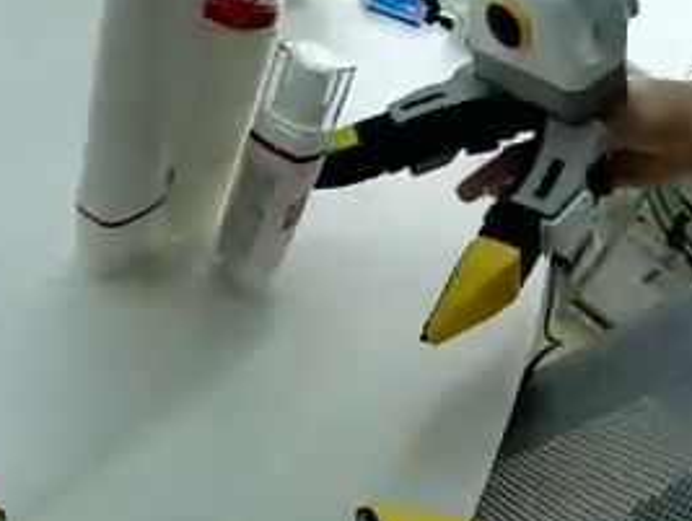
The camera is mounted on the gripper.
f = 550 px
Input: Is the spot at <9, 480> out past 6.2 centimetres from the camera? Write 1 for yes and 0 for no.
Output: 1
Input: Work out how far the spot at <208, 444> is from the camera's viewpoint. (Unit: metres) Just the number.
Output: 0.197
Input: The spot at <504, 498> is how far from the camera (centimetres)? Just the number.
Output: 26.8
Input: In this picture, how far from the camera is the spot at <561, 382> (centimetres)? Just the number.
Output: 30.3
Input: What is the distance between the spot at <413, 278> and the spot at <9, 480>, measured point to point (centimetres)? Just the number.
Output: 25.5
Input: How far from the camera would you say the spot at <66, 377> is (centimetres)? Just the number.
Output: 18.9
